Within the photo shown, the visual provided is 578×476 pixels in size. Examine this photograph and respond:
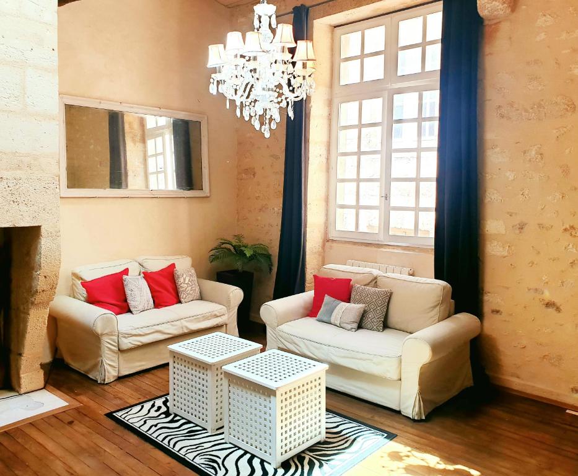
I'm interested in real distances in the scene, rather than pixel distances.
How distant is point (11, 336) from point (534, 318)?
3.87m

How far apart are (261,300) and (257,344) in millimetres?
2145

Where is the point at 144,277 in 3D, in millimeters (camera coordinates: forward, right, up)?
(4641, -1305, -354)

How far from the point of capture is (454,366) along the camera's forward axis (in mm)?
3740

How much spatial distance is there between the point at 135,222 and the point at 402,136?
264cm

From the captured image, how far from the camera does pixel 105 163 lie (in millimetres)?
4676

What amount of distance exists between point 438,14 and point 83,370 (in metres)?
4.20

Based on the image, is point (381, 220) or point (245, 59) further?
point (381, 220)

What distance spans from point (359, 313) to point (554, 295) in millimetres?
1396

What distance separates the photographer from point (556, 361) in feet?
12.1

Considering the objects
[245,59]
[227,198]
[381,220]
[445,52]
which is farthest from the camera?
[227,198]

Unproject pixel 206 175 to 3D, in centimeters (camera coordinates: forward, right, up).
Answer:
(551, -88, 67)

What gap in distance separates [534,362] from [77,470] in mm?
3141

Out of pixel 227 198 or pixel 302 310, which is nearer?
pixel 302 310

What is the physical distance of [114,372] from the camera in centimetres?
400

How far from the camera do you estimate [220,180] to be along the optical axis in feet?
18.7

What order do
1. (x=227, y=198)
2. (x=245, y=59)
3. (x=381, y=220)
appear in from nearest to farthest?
(x=245, y=59), (x=381, y=220), (x=227, y=198)

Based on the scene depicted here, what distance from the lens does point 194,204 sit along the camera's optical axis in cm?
547

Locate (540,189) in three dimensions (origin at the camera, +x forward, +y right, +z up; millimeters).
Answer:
(3709, 1810, 350)

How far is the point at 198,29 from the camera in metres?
5.39

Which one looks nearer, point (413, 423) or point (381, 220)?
point (413, 423)

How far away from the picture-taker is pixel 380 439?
3145 millimetres

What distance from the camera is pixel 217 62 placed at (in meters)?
3.37
